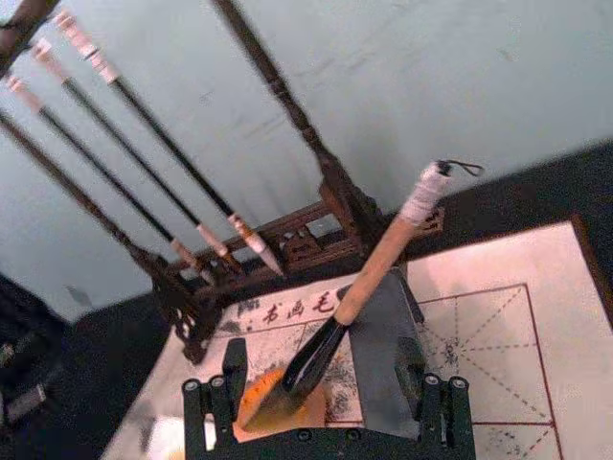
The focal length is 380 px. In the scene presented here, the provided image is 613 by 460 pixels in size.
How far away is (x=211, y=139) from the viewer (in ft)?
1.469

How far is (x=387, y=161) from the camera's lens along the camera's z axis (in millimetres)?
405

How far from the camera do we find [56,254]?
0.725 metres

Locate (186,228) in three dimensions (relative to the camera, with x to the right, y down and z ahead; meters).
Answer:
(-0.178, -0.003, 0.569)

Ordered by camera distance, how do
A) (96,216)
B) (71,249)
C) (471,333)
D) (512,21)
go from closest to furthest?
1. (471,333)
2. (512,21)
3. (96,216)
4. (71,249)

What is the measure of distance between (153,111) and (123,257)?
330 mm

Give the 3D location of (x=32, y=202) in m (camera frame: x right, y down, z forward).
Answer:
(-0.459, -0.047, 0.629)

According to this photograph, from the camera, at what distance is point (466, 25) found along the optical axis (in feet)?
0.996

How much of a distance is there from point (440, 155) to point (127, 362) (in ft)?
1.683

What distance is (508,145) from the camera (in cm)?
35.8

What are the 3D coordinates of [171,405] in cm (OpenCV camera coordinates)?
(-14.6, 19.3, 41.2)

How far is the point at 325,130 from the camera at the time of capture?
1.313ft

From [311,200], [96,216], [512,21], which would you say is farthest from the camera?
[311,200]

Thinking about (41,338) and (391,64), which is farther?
(41,338)

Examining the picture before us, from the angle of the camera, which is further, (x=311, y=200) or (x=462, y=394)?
(x=311, y=200)

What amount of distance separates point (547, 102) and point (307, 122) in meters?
0.219

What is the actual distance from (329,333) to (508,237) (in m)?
0.176

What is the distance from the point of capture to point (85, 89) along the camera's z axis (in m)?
0.446

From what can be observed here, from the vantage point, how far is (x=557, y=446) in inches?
7.64

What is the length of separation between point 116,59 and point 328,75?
0.774 ft

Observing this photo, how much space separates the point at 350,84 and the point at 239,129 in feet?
0.451

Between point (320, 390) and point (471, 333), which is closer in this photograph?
point (471, 333)

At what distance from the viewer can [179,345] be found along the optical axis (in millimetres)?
494
